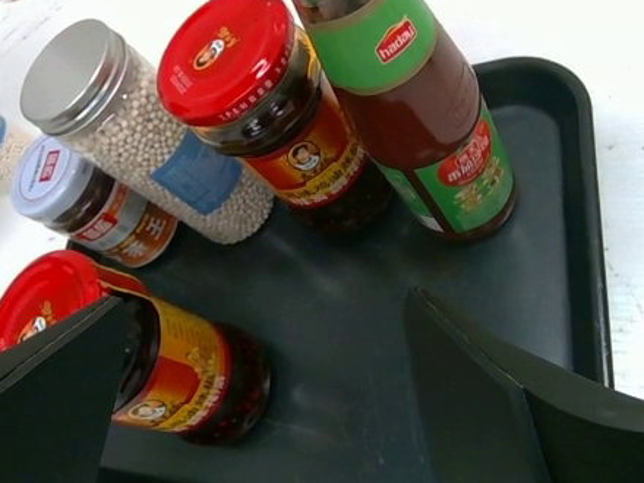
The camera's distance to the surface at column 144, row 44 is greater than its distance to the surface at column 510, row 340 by 23.4cm.
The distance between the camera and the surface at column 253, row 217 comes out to 35.1cm.
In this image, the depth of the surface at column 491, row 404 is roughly 9.0cm.
